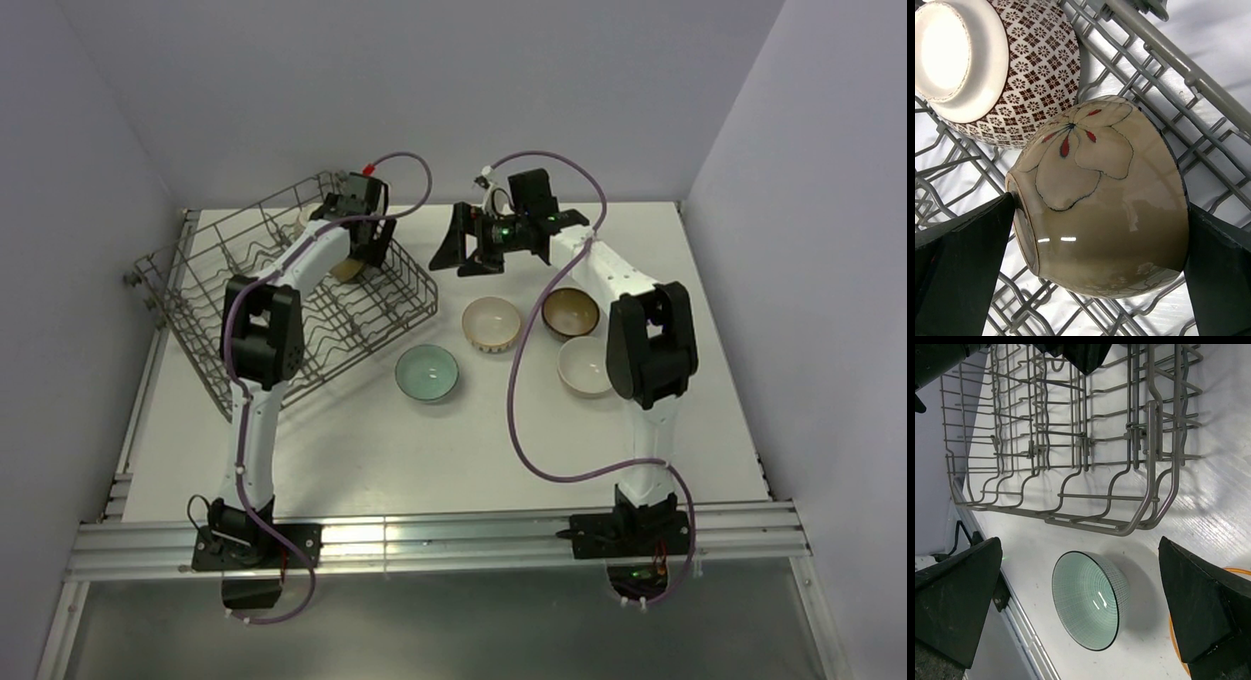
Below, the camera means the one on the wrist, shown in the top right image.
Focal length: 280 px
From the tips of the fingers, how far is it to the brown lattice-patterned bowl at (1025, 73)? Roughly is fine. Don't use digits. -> Three inches.
